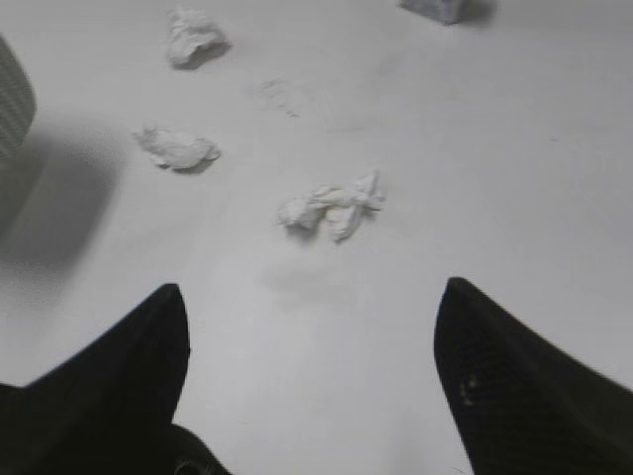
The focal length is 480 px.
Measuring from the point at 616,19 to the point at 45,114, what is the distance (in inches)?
20.91

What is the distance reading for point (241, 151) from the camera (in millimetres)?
411

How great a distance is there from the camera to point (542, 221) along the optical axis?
35.5cm

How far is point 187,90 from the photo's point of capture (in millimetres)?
450

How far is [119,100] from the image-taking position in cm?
45.2

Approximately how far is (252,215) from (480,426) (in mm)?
299

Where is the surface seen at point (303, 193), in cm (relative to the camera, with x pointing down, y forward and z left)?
(-2.1, 38.5, 1.2)

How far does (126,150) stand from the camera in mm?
423

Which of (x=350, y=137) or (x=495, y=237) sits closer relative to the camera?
(x=495, y=237)

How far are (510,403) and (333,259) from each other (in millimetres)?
275

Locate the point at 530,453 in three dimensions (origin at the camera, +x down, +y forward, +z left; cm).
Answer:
(3.6, 7.5, -3.3)

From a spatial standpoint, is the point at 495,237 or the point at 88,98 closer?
the point at 495,237

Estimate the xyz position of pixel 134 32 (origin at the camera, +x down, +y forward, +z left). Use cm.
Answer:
(-18.9, 49.4, 18.6)

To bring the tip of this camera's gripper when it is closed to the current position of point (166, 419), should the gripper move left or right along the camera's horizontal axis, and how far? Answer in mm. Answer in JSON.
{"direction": "left", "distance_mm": 32}

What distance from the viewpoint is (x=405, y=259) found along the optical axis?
35.1cm

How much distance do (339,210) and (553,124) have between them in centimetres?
19.0

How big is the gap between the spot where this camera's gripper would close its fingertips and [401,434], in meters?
0.215

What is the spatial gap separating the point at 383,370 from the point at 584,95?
0.926 feet

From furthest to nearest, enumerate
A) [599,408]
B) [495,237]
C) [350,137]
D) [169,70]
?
1. [169,70]
2. [350,137]
3. [495,237]
4. [599,408]

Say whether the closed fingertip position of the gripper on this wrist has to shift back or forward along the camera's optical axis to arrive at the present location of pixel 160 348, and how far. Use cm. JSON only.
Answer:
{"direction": "back", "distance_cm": 2.0}

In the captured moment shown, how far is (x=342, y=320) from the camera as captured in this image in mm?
335

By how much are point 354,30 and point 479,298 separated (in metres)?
0.411

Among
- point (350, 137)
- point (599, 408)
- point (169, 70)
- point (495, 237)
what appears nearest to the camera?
point (599, 408)

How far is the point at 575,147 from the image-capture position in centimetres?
38.2

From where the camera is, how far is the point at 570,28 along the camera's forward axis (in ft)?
1.453

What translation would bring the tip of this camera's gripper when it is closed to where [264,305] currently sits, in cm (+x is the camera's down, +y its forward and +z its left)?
(3.6, 22.4, 3.7)
